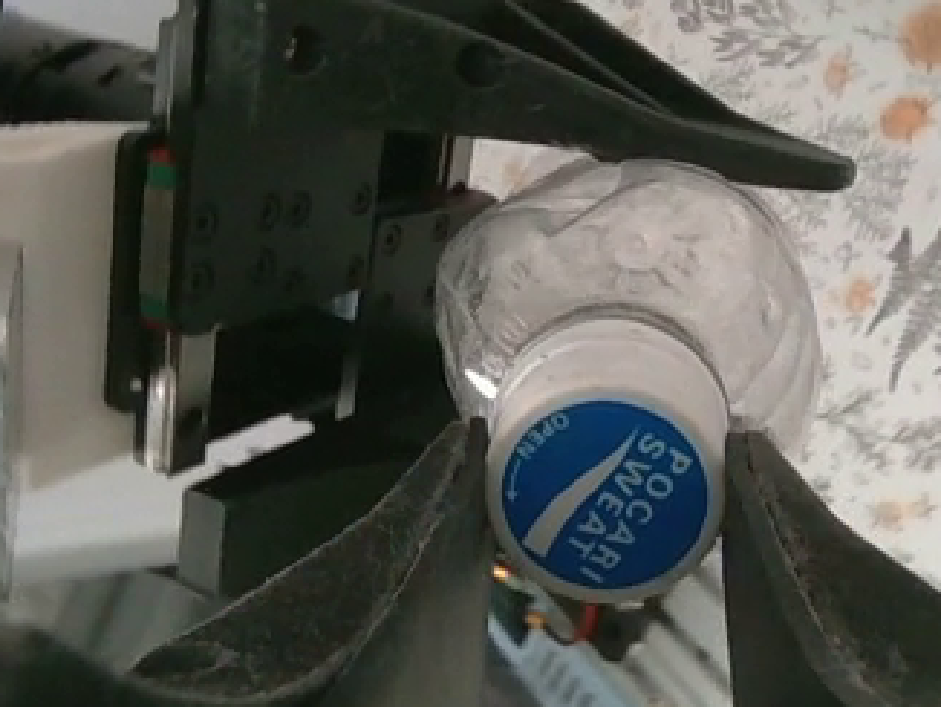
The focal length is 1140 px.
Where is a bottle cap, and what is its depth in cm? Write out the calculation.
Position in the image: (610, 419)
Edge pixels: (492, 452), (722, 468)
Apparent size = √((722 - 492)² + (468 - 452)²) = 231 px
True size ≈ 2.7 cm
Depth = focal length · true size / apparent size = 1140 · 2.7 / 231 = 13.3 cm
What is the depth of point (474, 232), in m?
0.192
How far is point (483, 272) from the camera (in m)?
0.187
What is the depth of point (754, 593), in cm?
8.9
